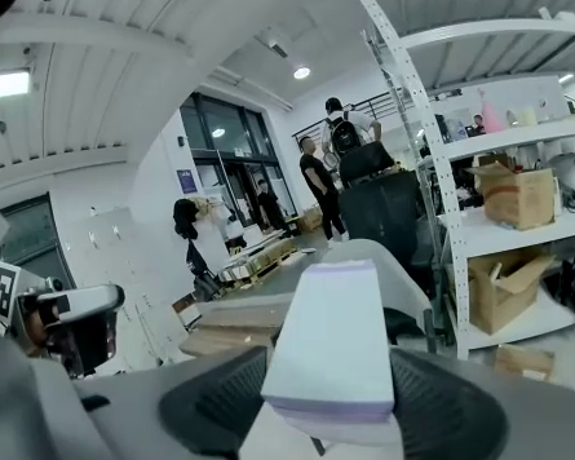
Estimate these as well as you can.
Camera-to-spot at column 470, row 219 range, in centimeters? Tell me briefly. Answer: Around 69.6 cm.
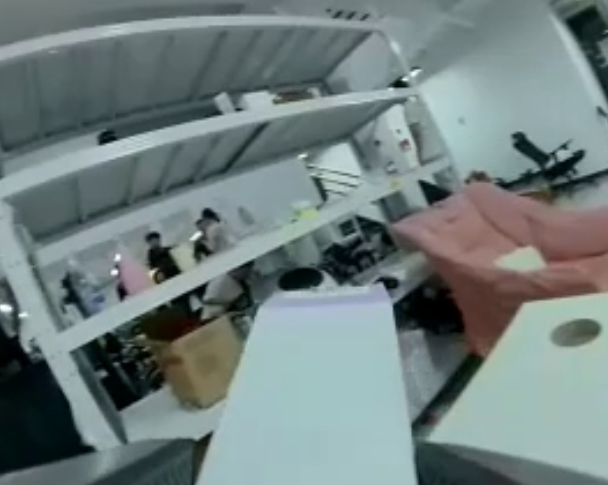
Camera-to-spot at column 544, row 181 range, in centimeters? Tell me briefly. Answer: Around 419.7 cm.
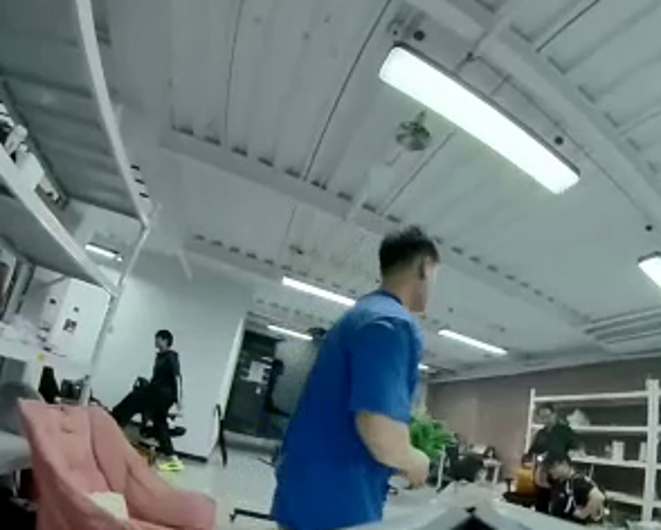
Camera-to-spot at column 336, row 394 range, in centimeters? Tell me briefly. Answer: Around 75.8 cm.
